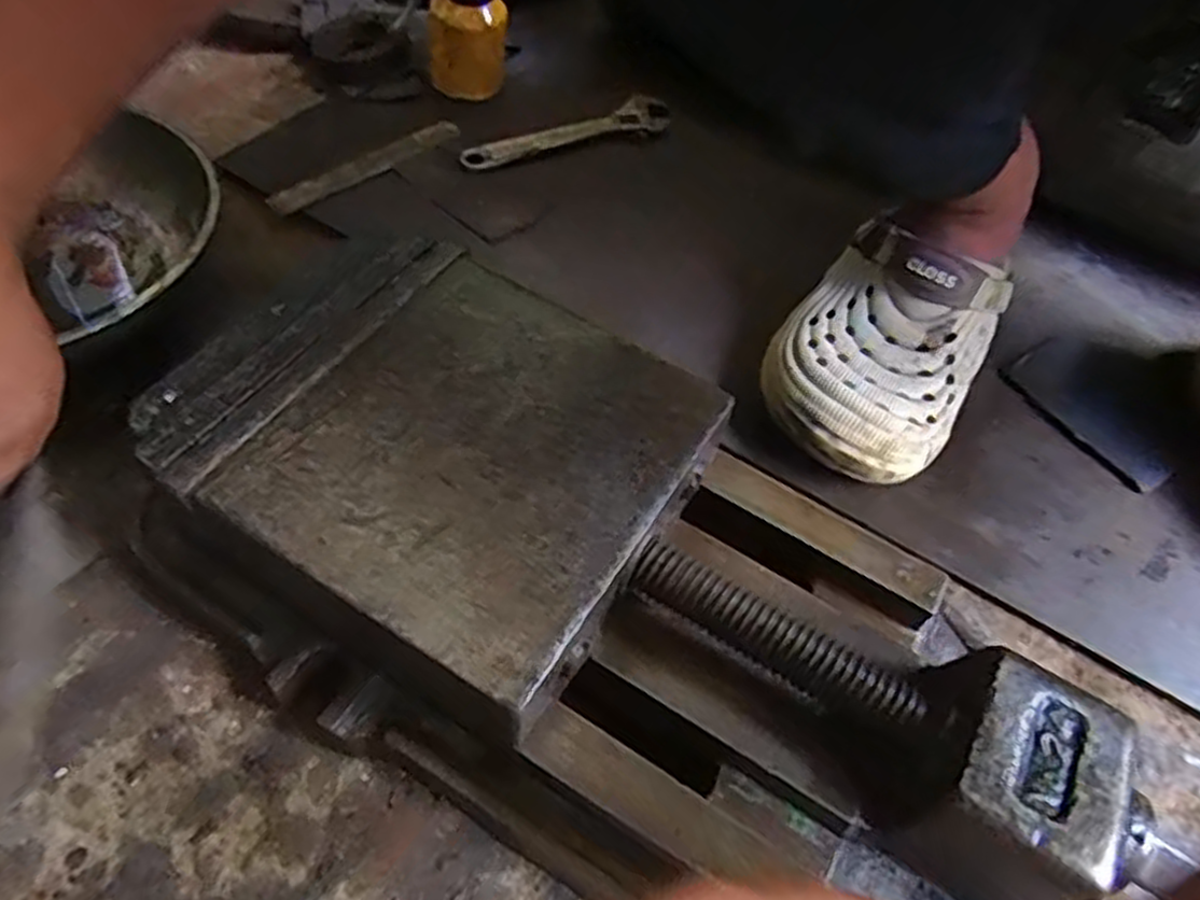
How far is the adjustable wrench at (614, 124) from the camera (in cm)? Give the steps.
Edges: (460, 154), (669, 109)
Real span parallel to the image plane ≈ 17.5 cm
Span in the image = sqrt((669 - 460)^2 + (154 - 109)^2) = 214 px
Focal length ≈ 800 px
Distance from the camera = focal length * real span / span in the image = 800 * 17.5 / 214 = 65.4 cm
